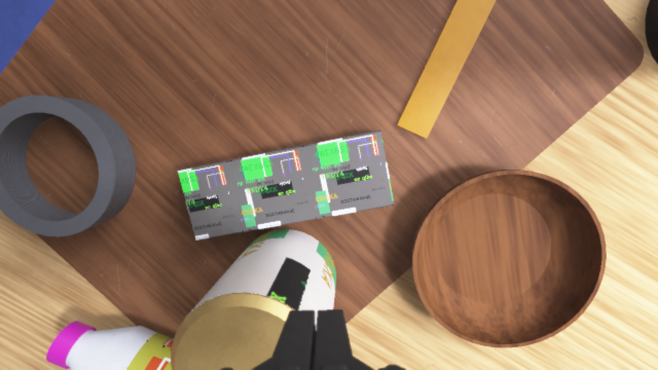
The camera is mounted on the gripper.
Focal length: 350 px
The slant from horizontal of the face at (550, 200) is 42 degrees.
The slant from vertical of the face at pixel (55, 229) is 90 degrees.
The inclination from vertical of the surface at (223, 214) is 90 degrees.
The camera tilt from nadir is 10 degrees.
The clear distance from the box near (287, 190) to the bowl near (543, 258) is 2 centimeters.
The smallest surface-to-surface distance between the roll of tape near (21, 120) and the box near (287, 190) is 5 centimeters.
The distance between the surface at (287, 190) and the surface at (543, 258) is 19 centimeters.
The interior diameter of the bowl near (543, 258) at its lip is 11 centimeters.
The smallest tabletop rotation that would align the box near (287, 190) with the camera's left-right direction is 11 degrees.
